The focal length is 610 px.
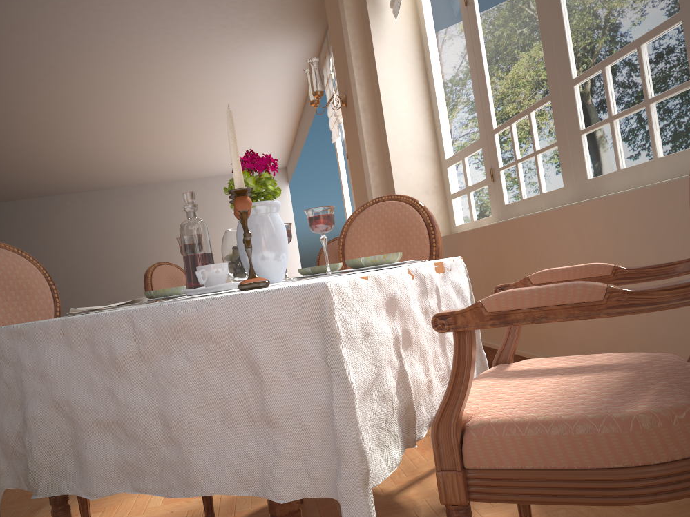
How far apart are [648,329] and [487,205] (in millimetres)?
1681

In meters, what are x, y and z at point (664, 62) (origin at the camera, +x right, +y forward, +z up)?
(1.03, 1.98, 0.63)

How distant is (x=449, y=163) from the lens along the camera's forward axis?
13.4ft

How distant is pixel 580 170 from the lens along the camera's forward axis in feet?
8.32

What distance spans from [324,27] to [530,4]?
6.12 metres

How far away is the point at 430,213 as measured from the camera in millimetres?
2117

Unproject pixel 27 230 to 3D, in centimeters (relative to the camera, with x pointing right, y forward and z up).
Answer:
(-908, 1759, 79)

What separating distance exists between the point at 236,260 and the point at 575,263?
1.53m

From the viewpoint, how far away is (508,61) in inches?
120

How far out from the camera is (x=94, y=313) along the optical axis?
3.54 feet

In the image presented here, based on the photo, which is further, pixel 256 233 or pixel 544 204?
pixel 544 204

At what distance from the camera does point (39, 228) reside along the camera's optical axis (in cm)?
1763

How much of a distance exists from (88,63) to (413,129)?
6.07m

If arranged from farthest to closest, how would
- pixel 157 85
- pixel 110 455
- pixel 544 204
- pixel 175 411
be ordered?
1. pixel 157 85
2. pixel 544 204
3. pixel 110 455
4. pixel 175 411

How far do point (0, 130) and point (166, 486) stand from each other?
462 inches

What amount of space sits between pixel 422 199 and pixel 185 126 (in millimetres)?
9293

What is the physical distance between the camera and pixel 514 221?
9.46ft

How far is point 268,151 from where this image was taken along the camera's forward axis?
16.0 metres

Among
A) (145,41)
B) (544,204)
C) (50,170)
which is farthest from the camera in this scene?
(50,170)

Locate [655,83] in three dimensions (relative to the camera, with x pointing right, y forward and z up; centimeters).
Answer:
(103, 203, 58)

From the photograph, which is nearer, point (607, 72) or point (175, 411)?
point (175, 411)

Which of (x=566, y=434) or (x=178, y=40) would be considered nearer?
(x=566, y=434)

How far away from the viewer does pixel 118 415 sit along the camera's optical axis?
39.9 inches
